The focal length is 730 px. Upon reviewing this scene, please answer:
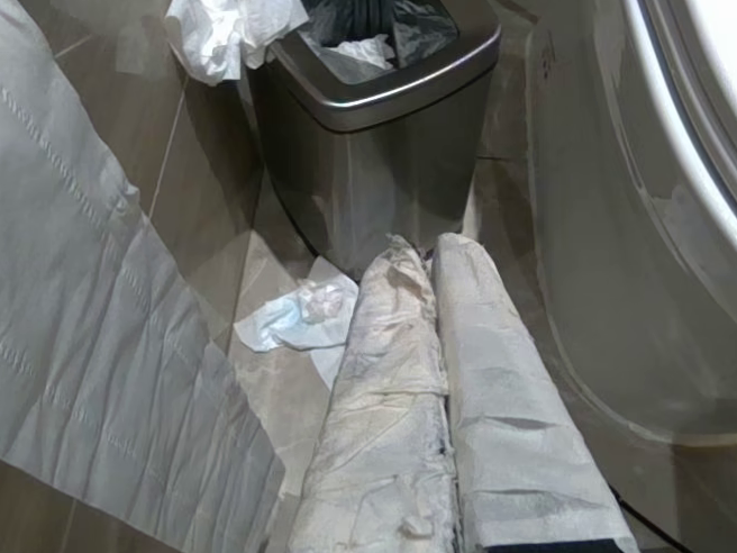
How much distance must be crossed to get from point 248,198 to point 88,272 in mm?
610

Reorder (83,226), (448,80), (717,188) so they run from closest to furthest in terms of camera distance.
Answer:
(83,226)
(717,188)
(448,80)

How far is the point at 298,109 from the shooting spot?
59.6 centimetres

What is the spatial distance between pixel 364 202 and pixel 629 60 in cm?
30.7

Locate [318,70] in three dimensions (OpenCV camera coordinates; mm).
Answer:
(-39, -162, 578)

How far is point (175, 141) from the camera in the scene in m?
0.58

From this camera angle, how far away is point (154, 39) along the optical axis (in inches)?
20.46

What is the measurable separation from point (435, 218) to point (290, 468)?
0.946 ft

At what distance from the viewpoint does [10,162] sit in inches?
6.77

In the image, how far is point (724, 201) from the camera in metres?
0.35

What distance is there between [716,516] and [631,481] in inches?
3.14

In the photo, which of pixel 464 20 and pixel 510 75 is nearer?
pixel 464 20

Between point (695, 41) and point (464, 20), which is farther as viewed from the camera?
point (464, 20)

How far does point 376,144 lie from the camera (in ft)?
1.98

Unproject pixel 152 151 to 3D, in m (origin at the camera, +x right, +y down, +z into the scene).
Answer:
(-0.159, -0.092, 0.534)

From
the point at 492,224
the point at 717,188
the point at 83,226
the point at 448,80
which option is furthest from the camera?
the point at 492,224

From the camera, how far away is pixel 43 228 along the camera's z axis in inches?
7.44

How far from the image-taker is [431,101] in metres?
0.58

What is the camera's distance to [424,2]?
25.17 inches

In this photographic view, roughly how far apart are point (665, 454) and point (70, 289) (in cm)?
64.1

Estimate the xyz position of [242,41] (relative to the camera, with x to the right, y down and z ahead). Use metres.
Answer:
(-0.101, -0.188, 0.586)

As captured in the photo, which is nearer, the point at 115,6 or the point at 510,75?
the point at 115,6

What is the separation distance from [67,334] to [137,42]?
343mm
